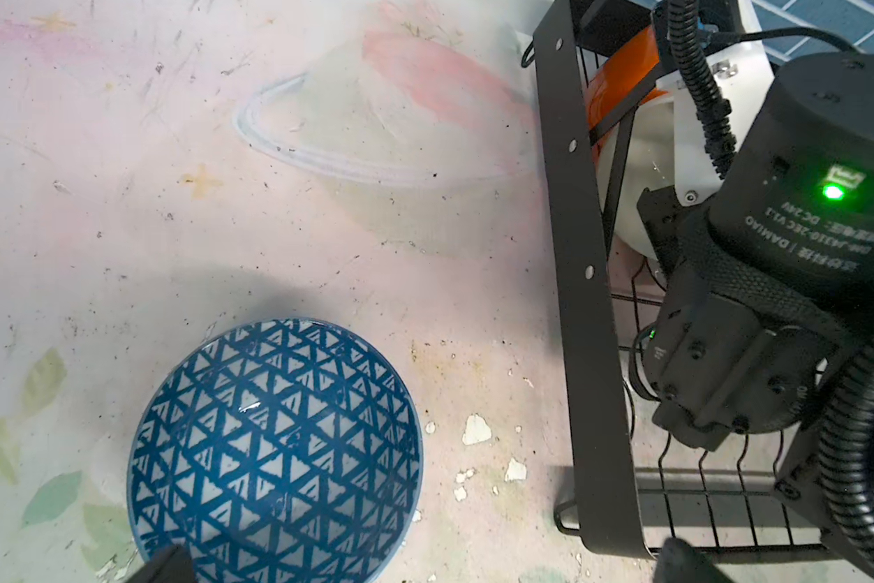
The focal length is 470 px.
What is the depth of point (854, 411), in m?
0.117
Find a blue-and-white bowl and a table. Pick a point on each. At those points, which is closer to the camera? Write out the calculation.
Blue-and-white bowl: at (277, 470), depth ≈ 23.7 cm
Table: at (60, 160), depth ≈ 27.5 cm
Comparison: 23.7 < 27.5
Closer to the camera: blue-and-white bowl
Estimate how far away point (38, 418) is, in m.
0.231
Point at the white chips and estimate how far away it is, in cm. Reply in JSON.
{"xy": [475, 431], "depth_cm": 30.4}
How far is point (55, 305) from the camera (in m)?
0.250
